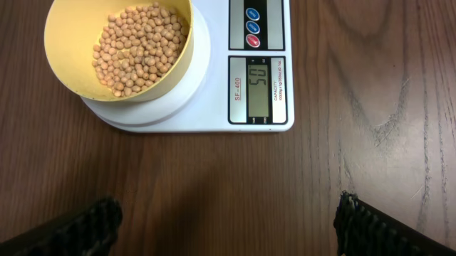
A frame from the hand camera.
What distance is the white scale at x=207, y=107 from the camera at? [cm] 21.5 centimetres
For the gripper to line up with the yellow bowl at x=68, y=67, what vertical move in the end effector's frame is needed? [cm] Up: 3.5 centimetres
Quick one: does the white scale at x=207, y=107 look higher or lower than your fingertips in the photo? Higher
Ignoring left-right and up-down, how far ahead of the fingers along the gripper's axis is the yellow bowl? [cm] 11.6 centimetres
